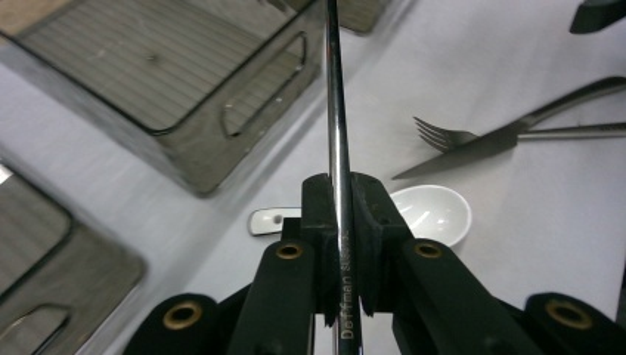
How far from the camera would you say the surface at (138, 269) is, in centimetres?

Approx. 18.4 centimetres

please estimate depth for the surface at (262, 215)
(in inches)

Approx. 8.2 inches

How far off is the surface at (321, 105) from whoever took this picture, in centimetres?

Approx. 25.7 centimetres

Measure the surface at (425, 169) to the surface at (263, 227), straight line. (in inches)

Approx. 4.6 inches

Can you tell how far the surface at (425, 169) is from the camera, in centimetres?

Approx. 22.0 centimetres

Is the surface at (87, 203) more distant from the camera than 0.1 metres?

Yes

